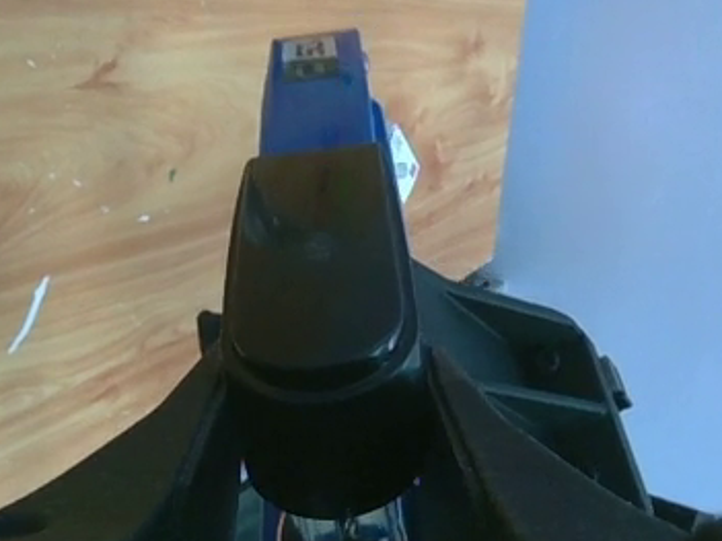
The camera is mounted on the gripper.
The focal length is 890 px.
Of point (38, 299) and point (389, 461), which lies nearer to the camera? Point (389, 461).
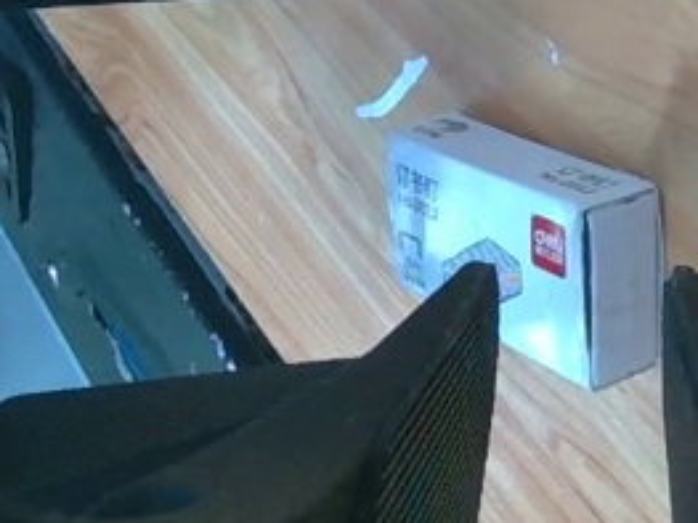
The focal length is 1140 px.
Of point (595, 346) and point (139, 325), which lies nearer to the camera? Point (595, 346).
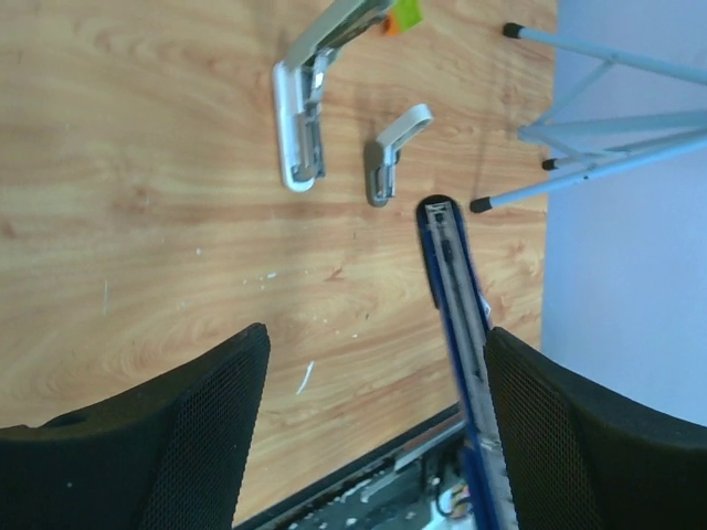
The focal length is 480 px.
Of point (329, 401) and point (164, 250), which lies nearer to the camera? Point (164, 250).
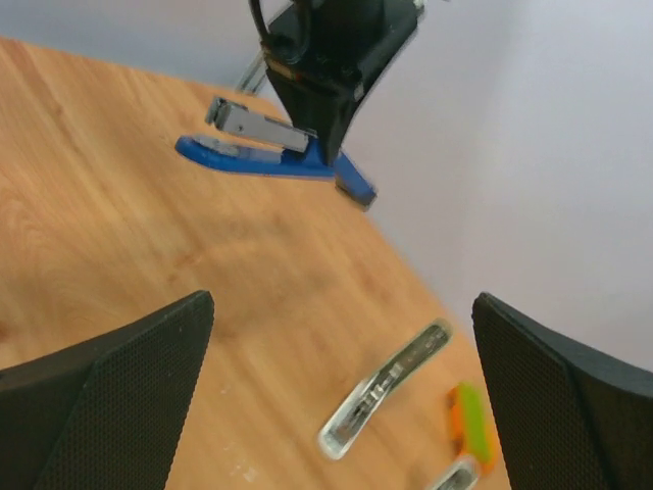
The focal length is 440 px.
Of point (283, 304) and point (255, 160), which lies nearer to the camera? Point (255, 160).
